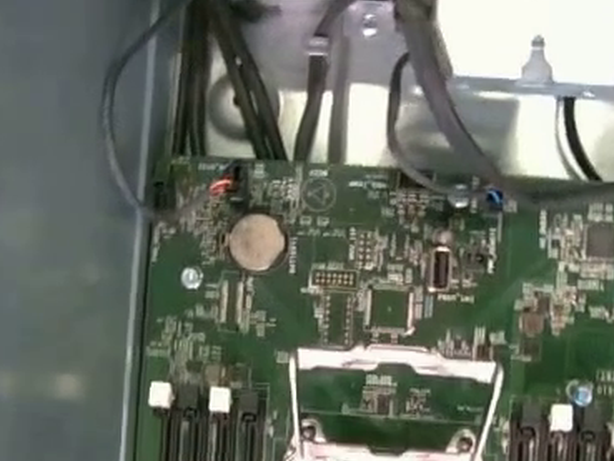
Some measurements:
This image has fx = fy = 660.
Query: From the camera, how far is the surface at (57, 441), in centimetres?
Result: 18.8 cm
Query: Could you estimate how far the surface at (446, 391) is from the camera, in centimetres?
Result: 23.0 cm
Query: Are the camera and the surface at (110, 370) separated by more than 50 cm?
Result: no
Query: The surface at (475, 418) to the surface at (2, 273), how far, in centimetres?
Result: 15.8 cm
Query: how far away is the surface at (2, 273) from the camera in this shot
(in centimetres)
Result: 15.7 cm
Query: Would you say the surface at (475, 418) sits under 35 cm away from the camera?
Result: yes
